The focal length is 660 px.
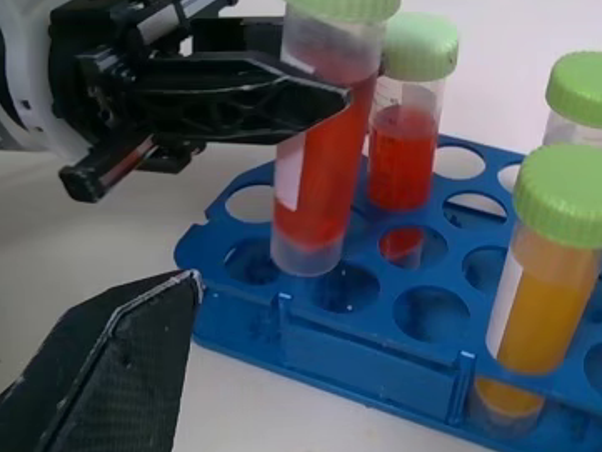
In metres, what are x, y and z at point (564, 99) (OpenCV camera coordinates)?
(0.093, -0.045, 0.225)

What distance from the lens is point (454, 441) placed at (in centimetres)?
25.0

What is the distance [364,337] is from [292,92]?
3.70 inches

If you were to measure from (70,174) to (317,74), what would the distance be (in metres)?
0.081

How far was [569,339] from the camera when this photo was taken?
21.6 cm

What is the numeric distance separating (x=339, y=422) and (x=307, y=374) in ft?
0.078

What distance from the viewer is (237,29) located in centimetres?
26.0

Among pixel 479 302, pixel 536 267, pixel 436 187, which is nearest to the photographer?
pixel 536 267

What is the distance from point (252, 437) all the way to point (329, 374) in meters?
0.038

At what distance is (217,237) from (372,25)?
119 millimetres

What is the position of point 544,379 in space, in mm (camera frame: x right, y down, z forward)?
(85, 54, 221)

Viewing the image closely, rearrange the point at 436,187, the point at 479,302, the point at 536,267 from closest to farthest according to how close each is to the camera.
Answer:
the point at 536,267
the point at 479,302
the point at 436,187

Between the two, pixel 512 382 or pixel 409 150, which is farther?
pixel 409 150

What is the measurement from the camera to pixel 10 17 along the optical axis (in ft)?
0.711

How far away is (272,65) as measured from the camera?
201 mm

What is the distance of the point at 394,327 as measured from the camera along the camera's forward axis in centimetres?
23.9

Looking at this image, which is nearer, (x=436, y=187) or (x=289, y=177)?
(x=289, y=177)

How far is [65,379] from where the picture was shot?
6.7cm

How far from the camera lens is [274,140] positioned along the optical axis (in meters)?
0.216

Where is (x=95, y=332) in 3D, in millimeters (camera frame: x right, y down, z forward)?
(-22, 12, 74)

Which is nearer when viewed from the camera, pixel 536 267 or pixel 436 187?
pixel 536 267

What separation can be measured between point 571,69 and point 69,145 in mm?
184

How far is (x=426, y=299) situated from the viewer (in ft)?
0.837
